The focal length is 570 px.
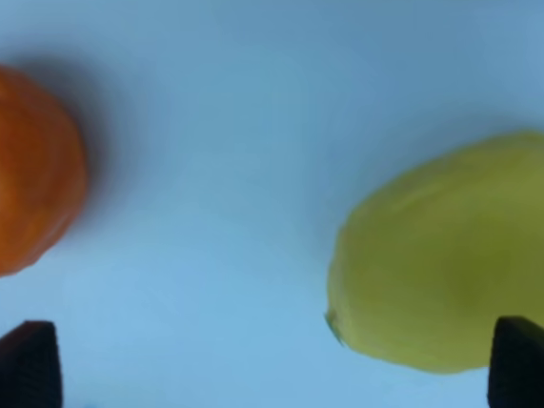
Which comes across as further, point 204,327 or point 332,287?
point 204,327

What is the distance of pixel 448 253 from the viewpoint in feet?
0.471

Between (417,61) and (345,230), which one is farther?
(417,61)

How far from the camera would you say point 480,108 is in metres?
0.190

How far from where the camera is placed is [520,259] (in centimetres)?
14.1

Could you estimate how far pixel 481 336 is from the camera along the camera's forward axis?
0.477ft

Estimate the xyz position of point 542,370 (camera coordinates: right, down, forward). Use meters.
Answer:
(0.047, 0.029, 0.101)

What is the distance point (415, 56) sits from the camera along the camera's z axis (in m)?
0.190

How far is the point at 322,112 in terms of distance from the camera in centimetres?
19.6

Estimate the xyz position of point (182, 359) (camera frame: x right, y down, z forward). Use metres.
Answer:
(-0.034, 0.059, 0.217)

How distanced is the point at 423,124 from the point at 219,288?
0.302 ft

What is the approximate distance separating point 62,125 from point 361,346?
0.117 metres

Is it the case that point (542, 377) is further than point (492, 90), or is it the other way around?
point (492, 90)

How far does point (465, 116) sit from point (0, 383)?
0.156 meters

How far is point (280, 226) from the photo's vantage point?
0.670 ft

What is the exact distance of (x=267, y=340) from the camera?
21.2 centimetres

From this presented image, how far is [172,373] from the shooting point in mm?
219

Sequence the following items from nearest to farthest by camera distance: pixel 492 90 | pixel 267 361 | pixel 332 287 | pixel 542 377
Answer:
pixel 542 377, pixel 332 287, pixel 492 90, pixel 267 361

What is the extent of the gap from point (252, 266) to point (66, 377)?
88 mm

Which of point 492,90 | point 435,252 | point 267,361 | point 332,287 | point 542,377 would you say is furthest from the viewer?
point 267,361

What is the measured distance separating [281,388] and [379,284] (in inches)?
3.30

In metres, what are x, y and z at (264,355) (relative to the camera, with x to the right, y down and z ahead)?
(-0.003, 0.056, 0.213)

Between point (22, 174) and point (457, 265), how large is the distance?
12.2 centimetres
